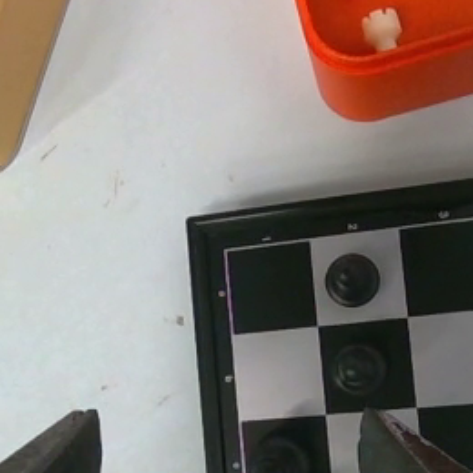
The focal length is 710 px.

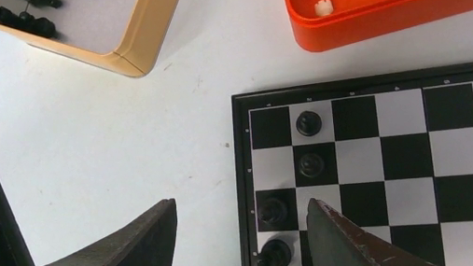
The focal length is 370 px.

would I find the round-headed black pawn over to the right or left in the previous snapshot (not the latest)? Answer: Right.
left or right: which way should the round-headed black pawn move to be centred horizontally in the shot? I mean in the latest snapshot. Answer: Left.
